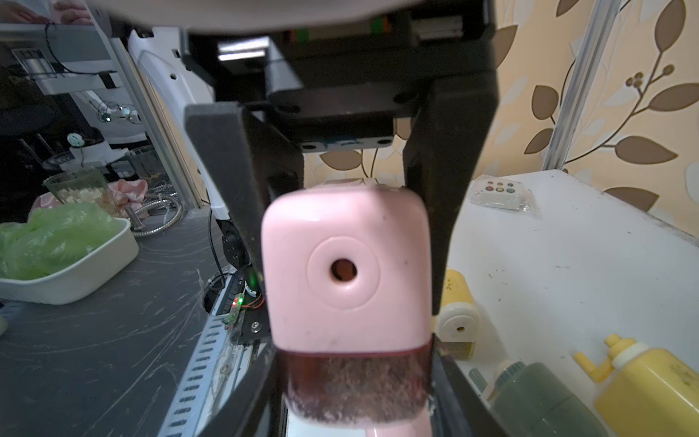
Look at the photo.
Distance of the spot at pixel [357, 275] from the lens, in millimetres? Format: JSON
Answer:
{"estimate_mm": 73}
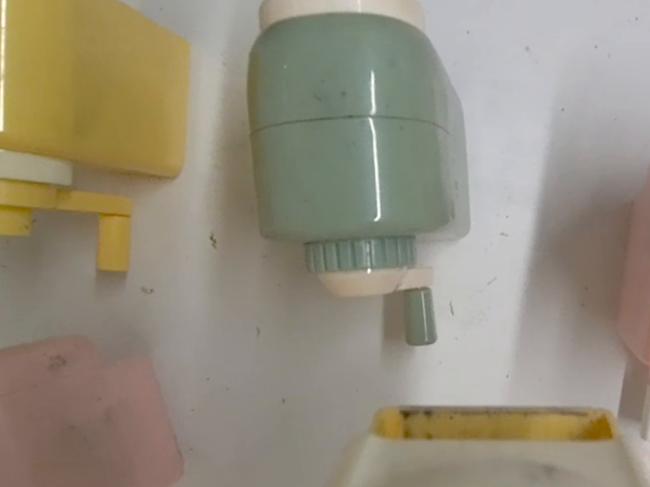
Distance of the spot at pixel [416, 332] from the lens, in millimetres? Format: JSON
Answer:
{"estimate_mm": 225}
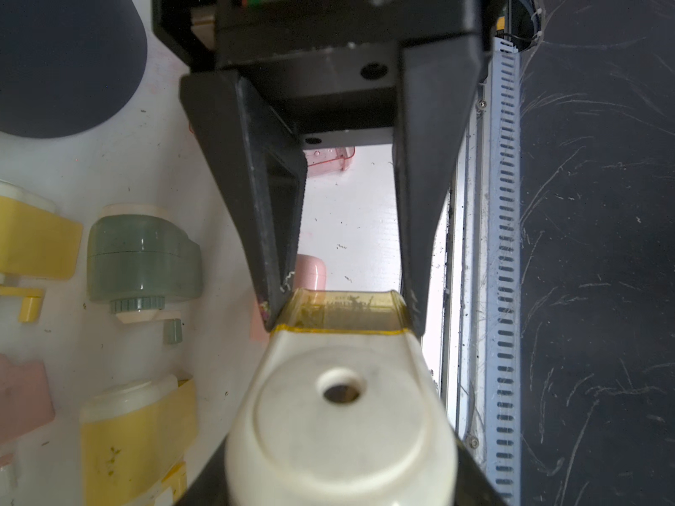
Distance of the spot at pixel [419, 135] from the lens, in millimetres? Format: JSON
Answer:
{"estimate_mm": 77}
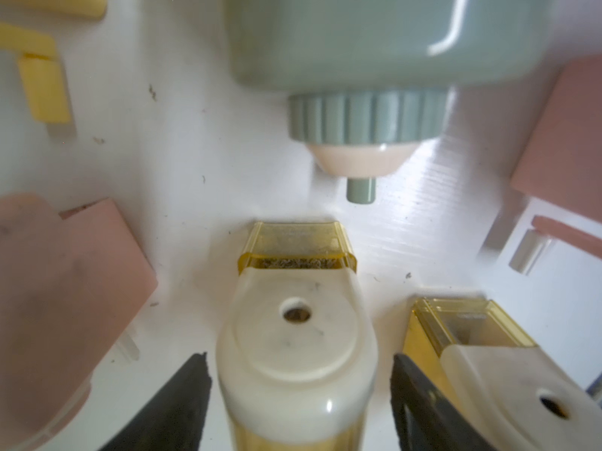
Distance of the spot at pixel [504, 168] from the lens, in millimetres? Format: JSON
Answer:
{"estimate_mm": 117}
